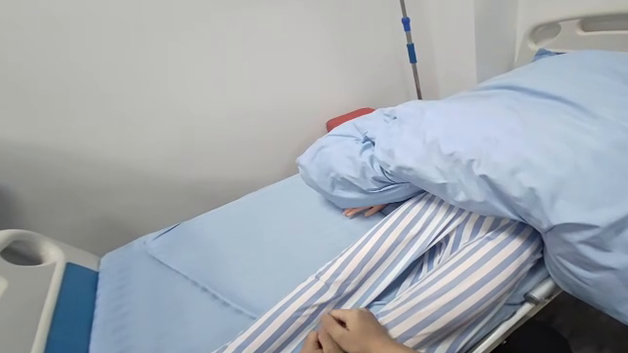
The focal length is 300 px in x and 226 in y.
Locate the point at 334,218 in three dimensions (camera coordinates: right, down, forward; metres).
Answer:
(0.065, 0.166, 0.906)

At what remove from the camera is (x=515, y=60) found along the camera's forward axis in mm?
1405

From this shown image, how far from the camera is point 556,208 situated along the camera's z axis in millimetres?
356

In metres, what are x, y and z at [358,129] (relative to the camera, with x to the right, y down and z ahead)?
(0.120, -0.160, 0.806)

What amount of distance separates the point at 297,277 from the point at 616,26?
1.50 m

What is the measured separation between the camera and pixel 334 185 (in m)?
0.80

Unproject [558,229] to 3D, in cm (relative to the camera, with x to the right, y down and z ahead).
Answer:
(35.6, 10.1, 36.1)

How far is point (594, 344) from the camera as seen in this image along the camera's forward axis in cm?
73.1

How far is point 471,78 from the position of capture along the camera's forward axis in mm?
1374

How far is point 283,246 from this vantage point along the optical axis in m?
0.86

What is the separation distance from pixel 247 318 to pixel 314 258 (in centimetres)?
21.0

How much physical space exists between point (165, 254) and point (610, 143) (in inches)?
44.49

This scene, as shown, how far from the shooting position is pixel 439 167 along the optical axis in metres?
0.53

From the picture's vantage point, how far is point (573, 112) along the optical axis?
414 millimetres

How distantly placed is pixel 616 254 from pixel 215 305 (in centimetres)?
82.0

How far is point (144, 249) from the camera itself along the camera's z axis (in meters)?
1.09
